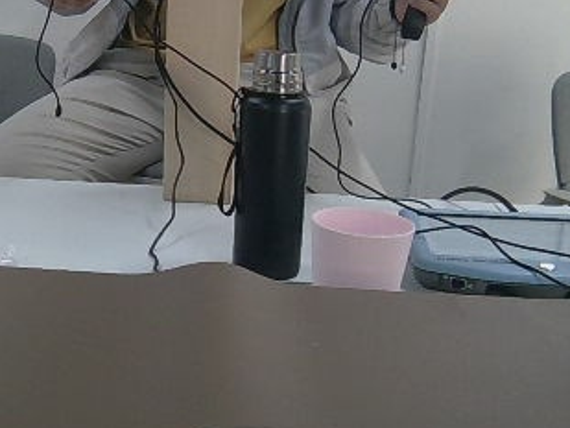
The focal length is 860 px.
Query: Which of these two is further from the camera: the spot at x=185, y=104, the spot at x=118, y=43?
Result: The spot at x=118, y=43
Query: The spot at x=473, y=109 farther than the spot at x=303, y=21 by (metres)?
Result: 1.0 m
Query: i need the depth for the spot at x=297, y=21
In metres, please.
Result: 1.5 m
